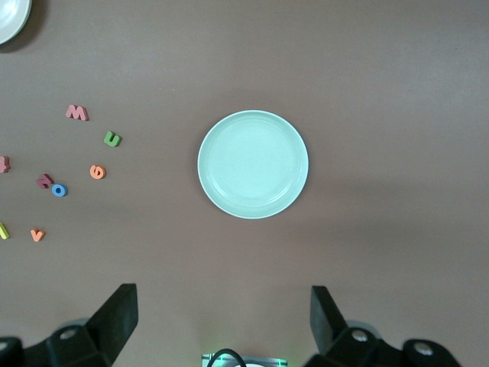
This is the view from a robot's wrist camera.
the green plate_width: 200 millimeters
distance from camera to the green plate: 551 millimeters
